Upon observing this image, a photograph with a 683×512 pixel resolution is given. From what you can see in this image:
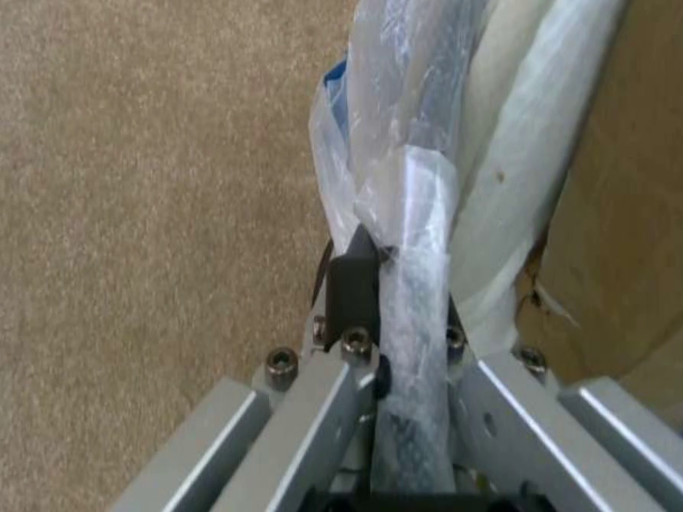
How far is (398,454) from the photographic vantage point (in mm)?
96

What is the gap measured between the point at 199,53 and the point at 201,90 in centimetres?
3.2

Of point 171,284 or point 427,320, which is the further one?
point 171,284

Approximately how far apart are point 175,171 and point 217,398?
33.5 cm

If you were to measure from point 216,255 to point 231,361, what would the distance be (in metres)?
0.079

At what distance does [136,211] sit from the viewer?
358 millimetres

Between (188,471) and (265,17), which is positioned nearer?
(188,471)

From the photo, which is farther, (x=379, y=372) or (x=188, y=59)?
(x=188, y=59)

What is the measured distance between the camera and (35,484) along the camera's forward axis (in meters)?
0.302

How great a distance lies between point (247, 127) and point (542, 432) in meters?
0.370

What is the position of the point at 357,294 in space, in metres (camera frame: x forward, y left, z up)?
(0.112, -0.005, -0.009)

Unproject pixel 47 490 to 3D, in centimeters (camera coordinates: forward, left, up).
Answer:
(30.3, 24.1, -14.5)

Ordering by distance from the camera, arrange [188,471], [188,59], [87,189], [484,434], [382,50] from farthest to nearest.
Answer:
[188,59] → [87,189] → [382,50] → [484,434] → [188,471]

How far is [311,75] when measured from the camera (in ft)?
1.344

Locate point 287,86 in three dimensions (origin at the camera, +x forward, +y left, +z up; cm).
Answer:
(40.4, 5.8, 13.9)

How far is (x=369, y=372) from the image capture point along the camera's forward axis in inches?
3.84

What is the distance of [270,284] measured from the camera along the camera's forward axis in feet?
1.207

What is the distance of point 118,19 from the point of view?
38.5 cm

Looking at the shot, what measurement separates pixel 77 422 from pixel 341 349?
325 millimetres

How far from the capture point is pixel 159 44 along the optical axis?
0.388m

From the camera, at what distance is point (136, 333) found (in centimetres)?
34.0

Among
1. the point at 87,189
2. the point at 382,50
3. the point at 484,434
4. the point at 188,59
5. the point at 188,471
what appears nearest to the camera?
the point at 188,471

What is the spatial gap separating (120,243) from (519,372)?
0.365 m
